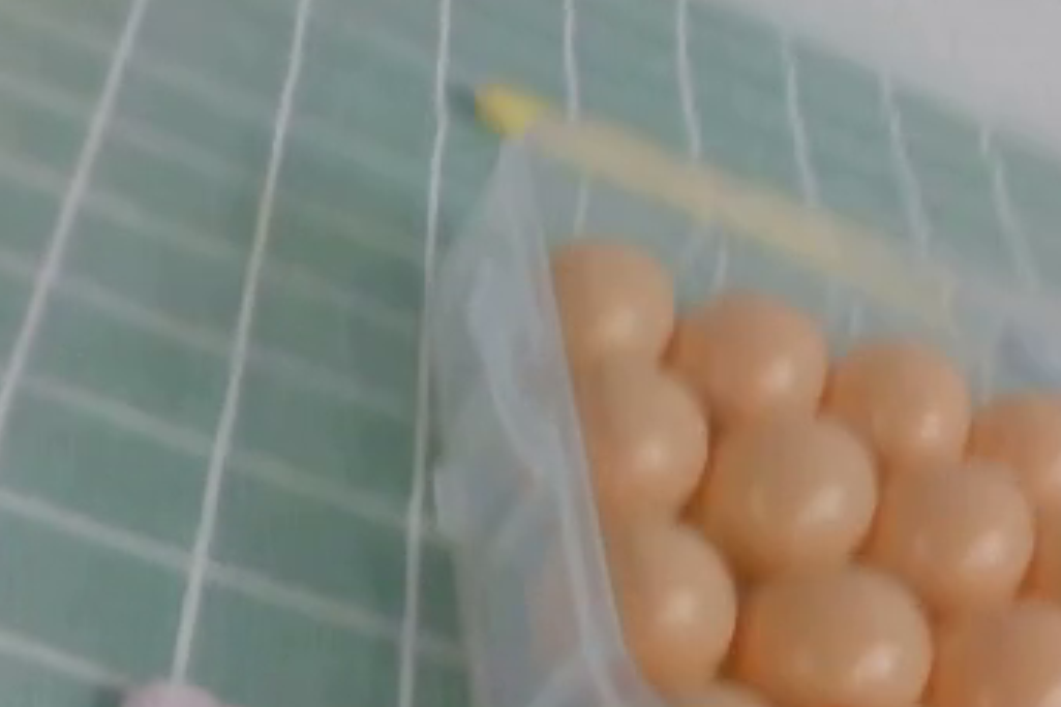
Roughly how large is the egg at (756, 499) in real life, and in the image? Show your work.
Real span ≈ 4.3 cm
Edge pixels: (692, 510), (876, 481)
Span in pixels = √((876 − 692)² + (510 − 481)²) = 186 px
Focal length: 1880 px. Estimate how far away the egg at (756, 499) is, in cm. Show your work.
Distance = focal length × real span / span in pixels = 1880 × 4.3 / 186 = 43.5 cm
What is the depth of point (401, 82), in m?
0.602
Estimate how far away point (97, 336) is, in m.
0.439
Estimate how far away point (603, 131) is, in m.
0.640
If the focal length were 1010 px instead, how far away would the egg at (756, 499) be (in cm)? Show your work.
Distance = focal length × real span / span in pixels = 1010 × 4.3 / 186 = 23.3 cm
